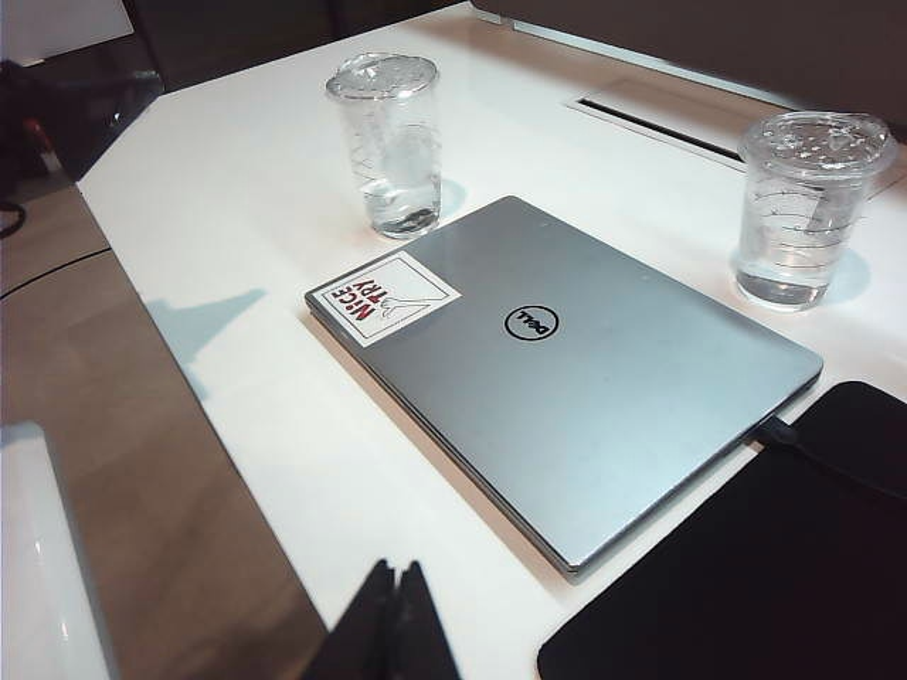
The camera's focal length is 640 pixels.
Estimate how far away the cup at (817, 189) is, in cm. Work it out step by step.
Physical size ≈ 13.8 cm
Edges: (813, 305), (820, 112)
Size in pixels = sqrt((820 - 813)^2 + (305 - 112)^2) = 193 px
Depth = focal length * physical size / size in pixels = 640 * 13.8 / 193 = 45.8 cm
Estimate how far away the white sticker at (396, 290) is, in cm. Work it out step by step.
Physical size ≈ 8.9 cm
Edges: (337, 320), (431, 273)
Size in pixels = sqrt((431 - 337)^2 + (320 - 273)^2) = 105 px
Depth = focal length * physical size / size in pixels = 640 * 8.9 / 105 = 54.2 cm
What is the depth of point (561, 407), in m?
0.419
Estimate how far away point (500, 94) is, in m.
0.882
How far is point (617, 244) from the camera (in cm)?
58.5
